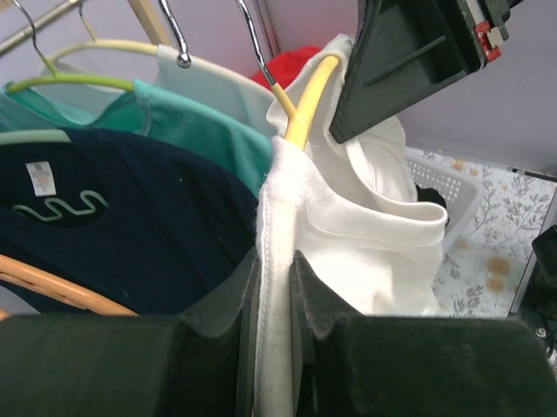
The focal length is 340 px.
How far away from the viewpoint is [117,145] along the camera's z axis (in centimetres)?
29.9

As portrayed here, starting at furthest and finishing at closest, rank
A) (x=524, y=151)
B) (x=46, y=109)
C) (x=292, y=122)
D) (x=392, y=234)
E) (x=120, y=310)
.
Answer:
(x=524, y=151), (x=46, y=109), (x=120, y=310), (x=392, y=234), (x=292, y=122)

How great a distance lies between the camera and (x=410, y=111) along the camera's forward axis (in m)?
0.857

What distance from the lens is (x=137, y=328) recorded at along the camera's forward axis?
3.4cm

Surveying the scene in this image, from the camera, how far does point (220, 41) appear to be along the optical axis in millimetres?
821

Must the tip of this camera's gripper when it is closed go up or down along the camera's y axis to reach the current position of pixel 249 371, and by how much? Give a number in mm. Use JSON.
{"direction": "down", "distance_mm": 21}

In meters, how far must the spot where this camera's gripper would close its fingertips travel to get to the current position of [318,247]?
0.025

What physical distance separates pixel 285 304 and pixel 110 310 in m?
0.211

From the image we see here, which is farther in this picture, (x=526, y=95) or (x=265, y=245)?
(x=526, y=95)

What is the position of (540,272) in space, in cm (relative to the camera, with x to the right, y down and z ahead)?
(42.8, 9.7, 55.0)

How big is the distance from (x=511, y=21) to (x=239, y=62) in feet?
1.959

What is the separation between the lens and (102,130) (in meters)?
0.297

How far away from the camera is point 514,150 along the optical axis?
30.38 inches

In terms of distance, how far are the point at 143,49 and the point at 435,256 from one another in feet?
1.177

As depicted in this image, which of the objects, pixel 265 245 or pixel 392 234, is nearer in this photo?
pixel 265 245

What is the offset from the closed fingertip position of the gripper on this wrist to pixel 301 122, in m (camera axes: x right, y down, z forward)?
(0.013, -0.060, 0.003)

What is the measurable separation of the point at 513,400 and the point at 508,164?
931 millimetres

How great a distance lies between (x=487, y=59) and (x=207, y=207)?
0.881 ft

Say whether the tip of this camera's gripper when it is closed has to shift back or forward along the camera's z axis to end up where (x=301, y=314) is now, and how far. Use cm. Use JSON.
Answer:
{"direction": "back", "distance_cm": 7.0}

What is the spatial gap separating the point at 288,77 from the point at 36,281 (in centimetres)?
75.9

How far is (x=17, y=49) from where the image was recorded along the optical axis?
355mm

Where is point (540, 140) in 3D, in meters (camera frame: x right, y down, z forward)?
(0.562, -0.158, 0.722)

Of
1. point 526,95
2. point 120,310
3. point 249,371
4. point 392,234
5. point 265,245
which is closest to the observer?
point 249,371

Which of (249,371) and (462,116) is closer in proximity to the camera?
(249,371)

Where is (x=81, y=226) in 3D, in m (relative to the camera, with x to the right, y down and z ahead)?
(-0.234, 0.015, 0.393)

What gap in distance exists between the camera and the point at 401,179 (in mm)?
235

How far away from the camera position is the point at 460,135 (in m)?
0.823
